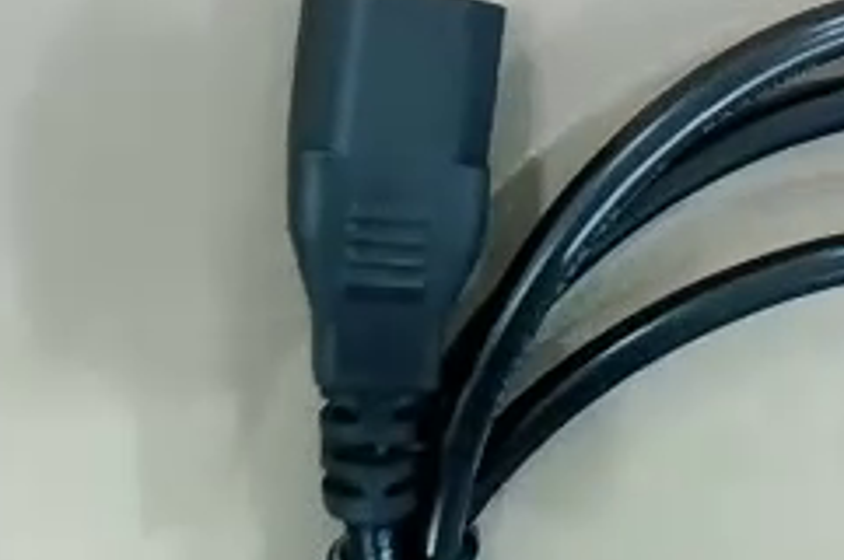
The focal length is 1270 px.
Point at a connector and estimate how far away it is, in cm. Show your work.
Location: (397, 71)
Edge pixels: (295, 250), (473, 265)
Size in the image = sqrt((473 - 295)^2 + (265 - 250)^2) = 179 px
Actual size ≈ 1.9 cm
Depth = focal length * actual size / size in the image = 1270 * 1.9 / 179 = 13.5 cm
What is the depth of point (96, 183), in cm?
14.8
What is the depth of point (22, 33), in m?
0.14
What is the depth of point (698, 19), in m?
0.15
